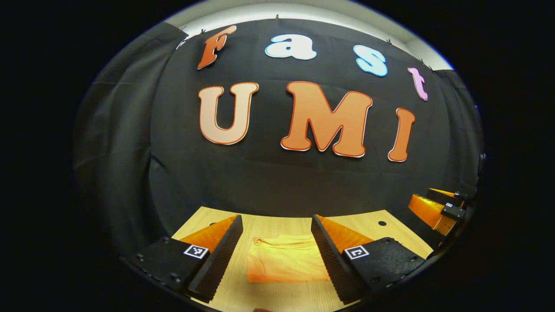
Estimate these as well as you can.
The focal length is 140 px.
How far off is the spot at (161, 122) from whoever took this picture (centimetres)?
47.7 centimetres.

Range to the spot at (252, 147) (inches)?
20.2 inches.

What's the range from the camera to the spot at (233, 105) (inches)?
18.7 inches.

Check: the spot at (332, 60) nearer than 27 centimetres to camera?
Nope.

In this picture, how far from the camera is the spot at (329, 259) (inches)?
3.0 inches.

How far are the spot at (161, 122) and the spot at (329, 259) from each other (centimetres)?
78.2 centimetres.

